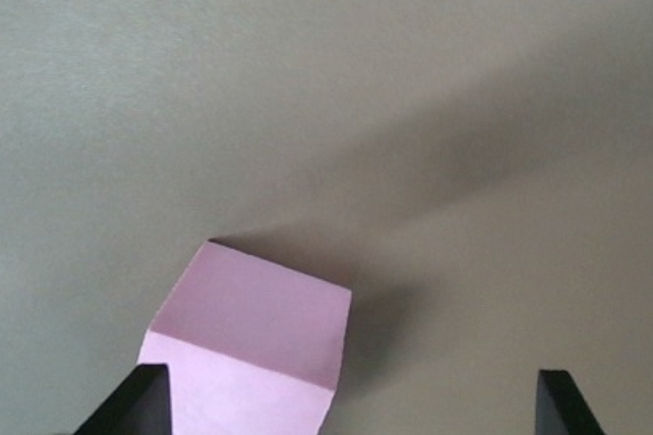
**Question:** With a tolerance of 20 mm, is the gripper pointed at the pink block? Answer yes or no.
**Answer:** No.

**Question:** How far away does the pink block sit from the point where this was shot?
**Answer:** About 196 mm.

